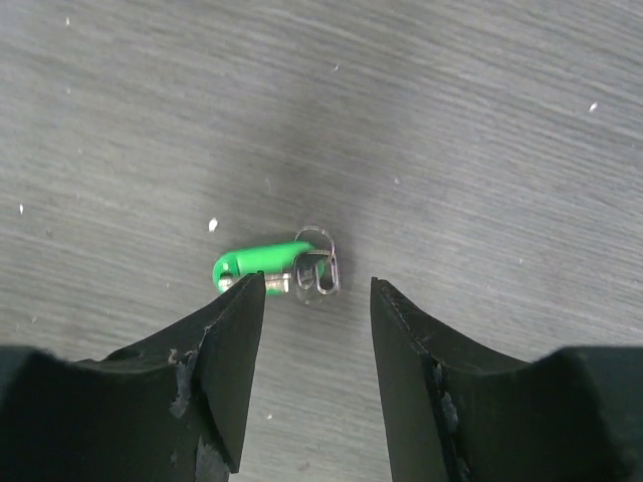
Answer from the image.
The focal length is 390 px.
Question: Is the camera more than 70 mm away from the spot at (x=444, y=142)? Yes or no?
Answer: yes

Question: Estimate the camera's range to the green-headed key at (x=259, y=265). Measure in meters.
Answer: ~0.171 m

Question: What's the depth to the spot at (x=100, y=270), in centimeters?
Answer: ~17.1 cm

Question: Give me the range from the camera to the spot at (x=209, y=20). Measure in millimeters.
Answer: ~154 mm

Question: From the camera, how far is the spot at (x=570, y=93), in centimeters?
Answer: ~16.8 cm

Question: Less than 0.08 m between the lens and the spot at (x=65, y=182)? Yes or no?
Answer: no

